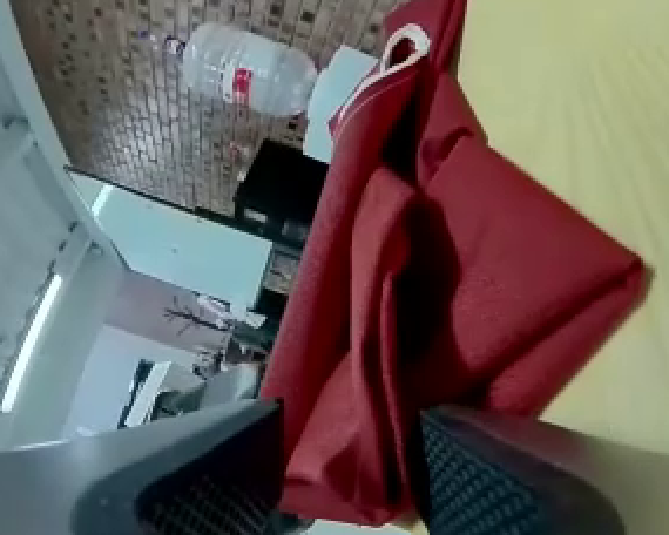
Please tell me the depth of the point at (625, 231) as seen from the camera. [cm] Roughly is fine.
8cm
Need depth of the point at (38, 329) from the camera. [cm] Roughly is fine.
235cm
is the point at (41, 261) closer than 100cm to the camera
No
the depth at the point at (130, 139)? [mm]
1871mm
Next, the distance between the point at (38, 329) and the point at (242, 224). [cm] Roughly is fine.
232cm
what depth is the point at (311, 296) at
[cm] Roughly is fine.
17cm
